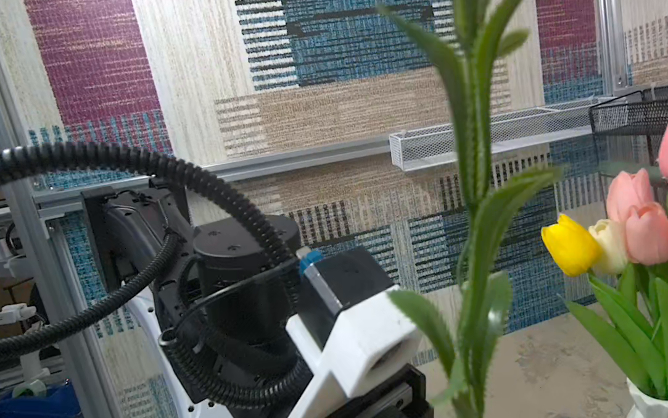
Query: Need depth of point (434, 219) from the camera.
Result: About 79.0 centimetres.
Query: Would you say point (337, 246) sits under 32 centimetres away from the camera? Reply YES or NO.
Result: NO
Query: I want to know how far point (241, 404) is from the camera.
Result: 24.5 centimetres from the camera.
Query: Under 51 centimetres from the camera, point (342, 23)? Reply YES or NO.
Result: NO
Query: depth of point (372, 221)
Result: Somewhere near 78.4 centimetres.
